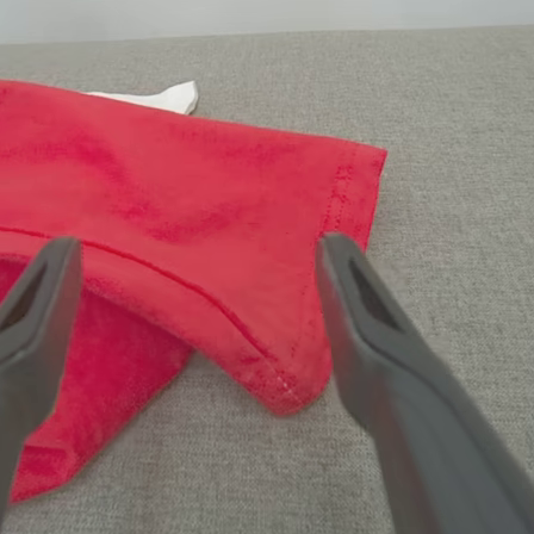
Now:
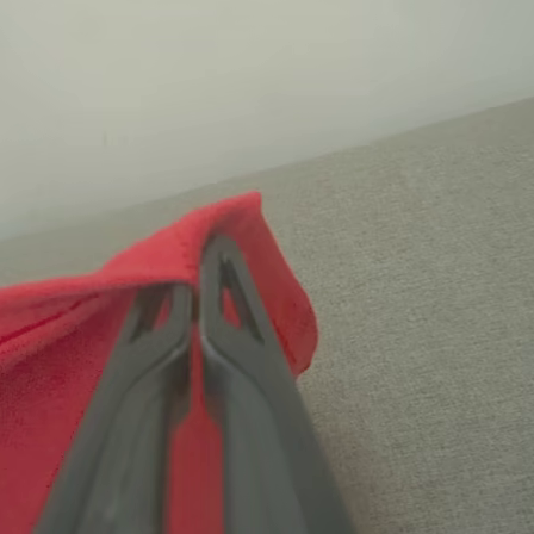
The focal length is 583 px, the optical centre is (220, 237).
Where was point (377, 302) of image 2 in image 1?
[506, 152]
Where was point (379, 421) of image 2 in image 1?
[511, 267]
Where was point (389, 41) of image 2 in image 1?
out of view
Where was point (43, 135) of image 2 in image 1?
out of view
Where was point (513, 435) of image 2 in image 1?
out of view
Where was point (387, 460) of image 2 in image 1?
[522, 309]
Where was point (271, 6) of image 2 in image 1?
out of view
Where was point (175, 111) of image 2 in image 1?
out of view
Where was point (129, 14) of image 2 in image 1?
out of view
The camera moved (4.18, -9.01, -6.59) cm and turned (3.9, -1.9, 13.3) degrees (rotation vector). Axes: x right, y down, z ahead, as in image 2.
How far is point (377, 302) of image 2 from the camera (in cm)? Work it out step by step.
Match in image 1: (506, 152)
Lens distortion: small
Corrected for the turn = (506, 152) rotated by (-3.9, 1.9, -13.3) degrees = (504, 125)
Parallax in y = 125 - 302 = -177 px
Pixels from centre = 125 - 237 = -112 px
Depth = (focal length × move down - pixels from centre × move ahead) / parallax = (583 × (-9.01) - (-112) × (-6.59)) / (-177) = (-5252.83 - 738.08) / (-177) = -5990.91 / (-177) = 33.8 cm
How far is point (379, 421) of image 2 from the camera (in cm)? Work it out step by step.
Match in image 1: (511, 267)
Lens distortion: small
Corrected for the turn = (511, 267) rotated by (-3.9, 1.9, -13.3) degrees = (540, 236)
Parallax in y = 236 - 421 = -185 px
Pixels from centre = 236 - 237 = -1 px
Depth = (focal length × move down - pixels from centre × move ahead) / parallax = (583 × (-9.01) - (-1) × (-6.59)) / (-185) = (-5252.83 - 6.59) / (-185) = -5259.42 / (-185) = 28.4 cm
